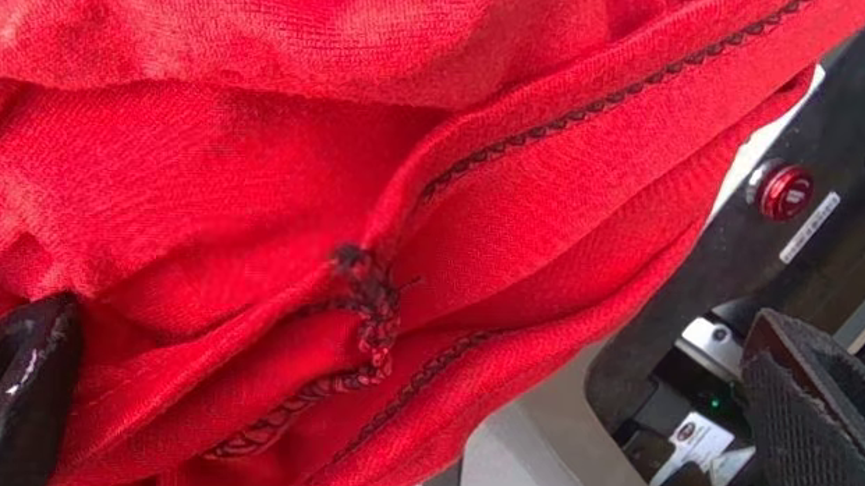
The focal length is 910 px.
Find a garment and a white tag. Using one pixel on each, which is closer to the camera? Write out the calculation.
Garment: at (127, 75), depth ~ 9.4 cm
White tag: at (826, 208), depth ~ 44.0 cm
Depths: 9.4 < 44.0
Answer: garment
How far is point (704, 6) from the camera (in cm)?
11.0
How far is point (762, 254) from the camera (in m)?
0.437
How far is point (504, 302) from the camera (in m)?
0.133
